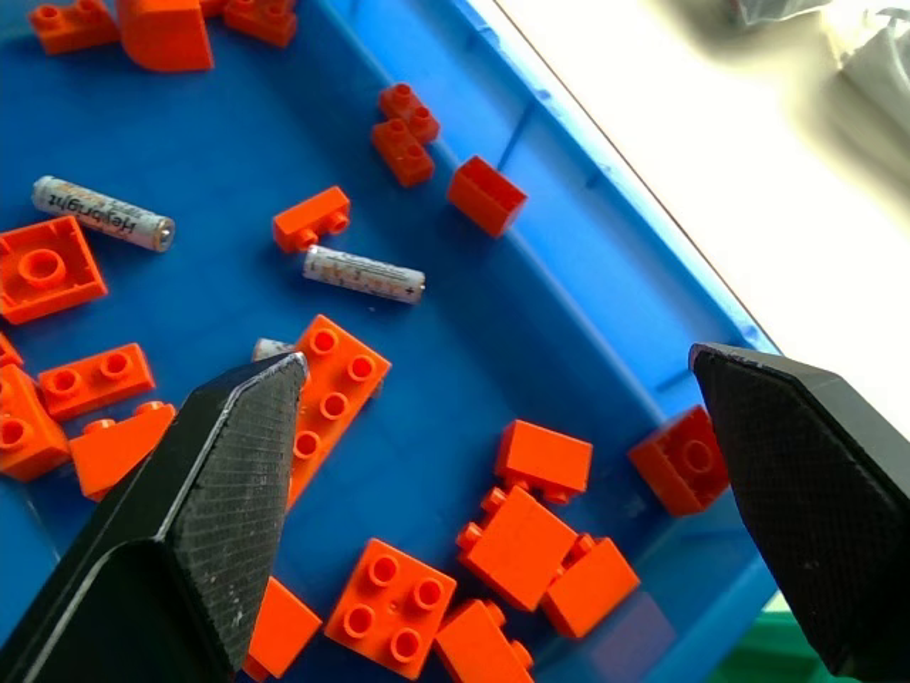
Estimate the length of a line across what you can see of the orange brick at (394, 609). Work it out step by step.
True size ~ 2.8 cm
Edge pixels: (348, 586), (436, 631)
Apparent size = sqrt((436 - 348)**2 + (631 - 586)**2) = 99 px
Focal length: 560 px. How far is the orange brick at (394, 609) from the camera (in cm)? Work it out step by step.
Distance from the camera = focal length * true size / apparent size = 560 * 2.8 / 99 = 15.8 cm
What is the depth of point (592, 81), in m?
0.31
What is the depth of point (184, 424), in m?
0.07
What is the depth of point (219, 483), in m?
0.06
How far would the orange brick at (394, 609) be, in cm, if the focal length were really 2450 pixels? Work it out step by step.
Distance from the camera = focal length * true size / apparent size = 2450 * 2.8 / 99 = 69.3 cm
